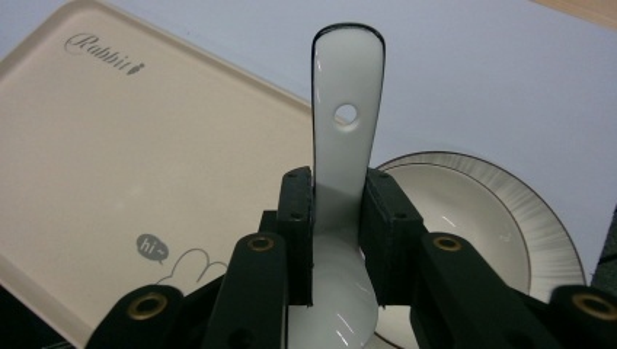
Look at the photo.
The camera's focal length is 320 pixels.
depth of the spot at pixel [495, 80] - 30cm
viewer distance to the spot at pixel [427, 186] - 21cm
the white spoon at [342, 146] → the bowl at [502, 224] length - 16cm
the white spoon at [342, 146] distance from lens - 9cm
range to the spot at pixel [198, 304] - 6cm
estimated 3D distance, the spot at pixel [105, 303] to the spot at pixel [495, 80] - 40cm
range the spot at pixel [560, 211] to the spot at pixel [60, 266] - 42cm
